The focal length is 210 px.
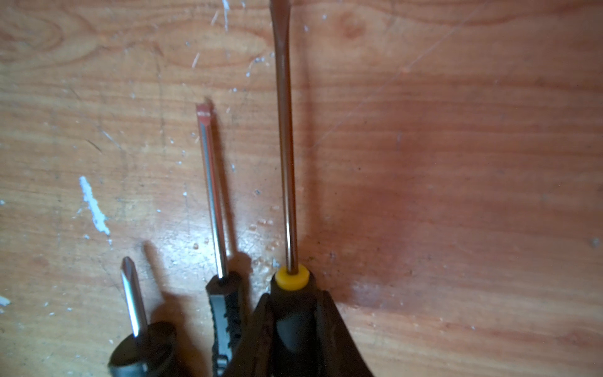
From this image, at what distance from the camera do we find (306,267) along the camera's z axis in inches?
3.82

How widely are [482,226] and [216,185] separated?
0.11m

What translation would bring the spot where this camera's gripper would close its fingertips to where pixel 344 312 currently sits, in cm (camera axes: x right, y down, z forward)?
(2.3, 0.6, 0.5)

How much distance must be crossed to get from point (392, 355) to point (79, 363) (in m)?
0.18

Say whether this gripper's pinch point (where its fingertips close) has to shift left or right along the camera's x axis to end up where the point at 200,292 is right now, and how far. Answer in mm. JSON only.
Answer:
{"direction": "left", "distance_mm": 48}

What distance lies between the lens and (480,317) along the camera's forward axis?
0.10 meters

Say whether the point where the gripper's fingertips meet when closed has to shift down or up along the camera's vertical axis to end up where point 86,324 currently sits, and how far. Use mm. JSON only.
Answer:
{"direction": "down", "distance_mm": 22}

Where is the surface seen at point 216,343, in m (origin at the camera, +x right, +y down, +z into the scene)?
(-0.035, 0.066, 0.094)

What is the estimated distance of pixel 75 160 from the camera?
9.6cm

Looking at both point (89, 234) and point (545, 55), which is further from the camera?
point (89, 234)

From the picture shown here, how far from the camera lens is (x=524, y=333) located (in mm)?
95

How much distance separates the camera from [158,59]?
0.273 ft

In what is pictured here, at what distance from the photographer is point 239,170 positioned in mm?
90

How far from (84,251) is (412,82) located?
6.54 inches

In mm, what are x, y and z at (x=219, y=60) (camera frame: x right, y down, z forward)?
(-29, -45, 81)

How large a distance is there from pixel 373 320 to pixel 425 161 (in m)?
0.07

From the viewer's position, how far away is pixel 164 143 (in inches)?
3.56

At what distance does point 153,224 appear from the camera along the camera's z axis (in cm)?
10.0

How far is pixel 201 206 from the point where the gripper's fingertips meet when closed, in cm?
6.0

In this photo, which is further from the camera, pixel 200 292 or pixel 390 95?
pixel 200 292

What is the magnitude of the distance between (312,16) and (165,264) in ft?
0.39

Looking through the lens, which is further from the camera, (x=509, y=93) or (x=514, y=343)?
(x=514, y=343)

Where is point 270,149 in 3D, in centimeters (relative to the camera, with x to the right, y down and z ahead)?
(-1.0, -1.4, 8.7)

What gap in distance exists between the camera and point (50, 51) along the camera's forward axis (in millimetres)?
87

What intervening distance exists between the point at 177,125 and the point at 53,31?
0.195ft
